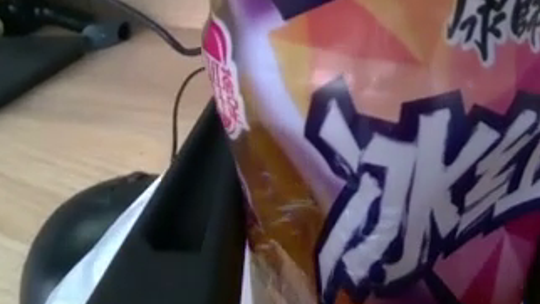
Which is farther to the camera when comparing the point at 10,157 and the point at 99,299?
the point at 10,157

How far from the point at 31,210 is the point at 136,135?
7.7cm

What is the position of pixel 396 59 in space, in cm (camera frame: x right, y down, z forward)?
(1.4, -1.1, 6.1)

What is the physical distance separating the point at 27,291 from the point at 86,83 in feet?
0.778

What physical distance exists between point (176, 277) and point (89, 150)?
28.8 cm

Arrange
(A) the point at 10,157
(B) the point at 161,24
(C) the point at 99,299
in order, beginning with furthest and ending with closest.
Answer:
(B) the point at 161,24 → (A) the point at 10,157 → (C) the point at 99,299

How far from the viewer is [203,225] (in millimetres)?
90

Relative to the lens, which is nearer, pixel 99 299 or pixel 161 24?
pixel 99 299

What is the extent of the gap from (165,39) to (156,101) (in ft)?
0.330

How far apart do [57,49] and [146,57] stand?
3.04 inches

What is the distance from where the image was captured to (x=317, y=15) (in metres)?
0.061

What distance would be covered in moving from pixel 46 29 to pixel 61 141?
0.221 meters

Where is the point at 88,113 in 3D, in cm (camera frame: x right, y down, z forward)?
(-12.4, -2.7, 39.3)

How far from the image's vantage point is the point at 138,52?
0.475m

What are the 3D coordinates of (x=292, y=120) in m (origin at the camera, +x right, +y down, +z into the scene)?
(0.003, -0.004, 0.070)

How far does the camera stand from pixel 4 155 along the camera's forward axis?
0.360m

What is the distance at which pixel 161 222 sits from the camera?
8.9 centimetres

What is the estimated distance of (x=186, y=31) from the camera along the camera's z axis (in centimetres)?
49.1

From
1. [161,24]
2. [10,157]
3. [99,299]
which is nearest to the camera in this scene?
[99,299]

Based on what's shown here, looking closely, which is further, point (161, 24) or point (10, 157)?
point (161, 24)

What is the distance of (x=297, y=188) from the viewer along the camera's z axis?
77 millimetres

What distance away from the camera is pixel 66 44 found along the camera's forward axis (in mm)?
480

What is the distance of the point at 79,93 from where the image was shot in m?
0.422
